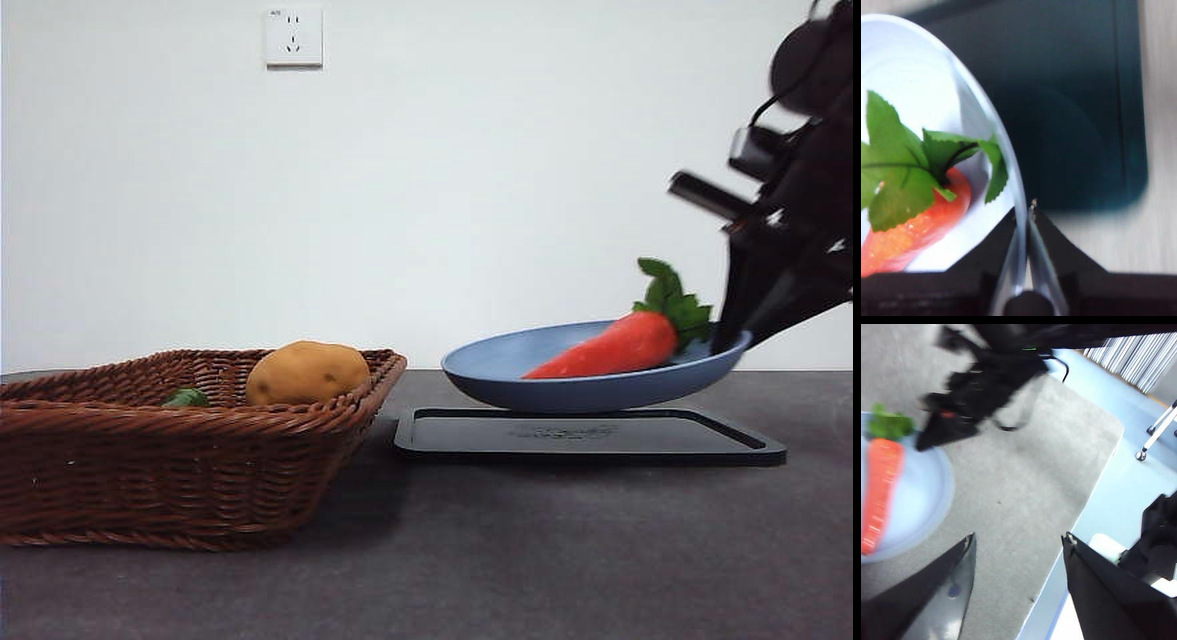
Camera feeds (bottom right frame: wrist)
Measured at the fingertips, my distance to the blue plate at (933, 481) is 13.4 inches.
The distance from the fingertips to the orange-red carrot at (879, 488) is 12.6 inches.
